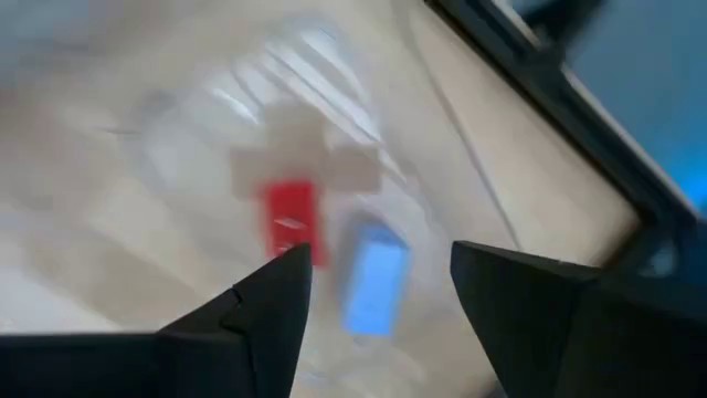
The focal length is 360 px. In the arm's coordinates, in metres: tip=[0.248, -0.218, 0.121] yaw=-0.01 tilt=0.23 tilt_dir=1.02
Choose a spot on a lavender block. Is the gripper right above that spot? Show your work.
Lavender block: at (373, 274)
Where the gripper would land: (343, 194)
Gap right in the image ~ 0.012 m
Gap up in the image ~ -0.038 m
Image right, in the arm's axes = (cos(yaw), sin(yaw)) = (cos(-0.01), sin(-0.01)) = (1.000, -0.010)
Image up, in the arm's axes = (-sin(yaw), cos(yaw)) = (0.010, 1.000)
Move = gap right * image right + gap up * image up = 0.012 * (1.000, -0.010) + (-0.038) * (0.010, 1.000) = (0.012, -0.038) m
Target = tip + move = (0.248, -0.218) + (0.012, -0.038) = (0.260, -0.256) m
Length of the move = sqrt(0.012**2 + (-0.038)**2) = 0.040 m
Lined up (within 0.02 m)? 0.040 >= 0.02, so no
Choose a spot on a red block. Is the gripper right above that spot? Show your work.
Red block: at (292, 221)
Where the gripper would land: (343, 194)
Gap right in the image ~ -0.031 m
Gap up in the image ~ -0.005 m
Image right, in the arm's axes = (cos(yaw), sin(yaw)) = (cos(-0.01), sin(-0.01)) = (1.000, -0.010)
Image up, in the arm's axes = (-sin(yaw), cos(yaw)) = (0.010, 1.000)
Move = gap right * image right + gap up * image up = -0.031 * (1.000, -0.010) + (-0.005) * (0.010, 1.000) = (-0.031, -0.005) m
Target = tip + move = (0.248, -0.218) + (-0.031, -0.005) = (0.217, -0.223) m
Length of the move = sqrt((-0.031)**2 + (-0.005)**2) = 0.031 m
Lined up (within 0.02 m)? 0.031 >= 0.02, so no
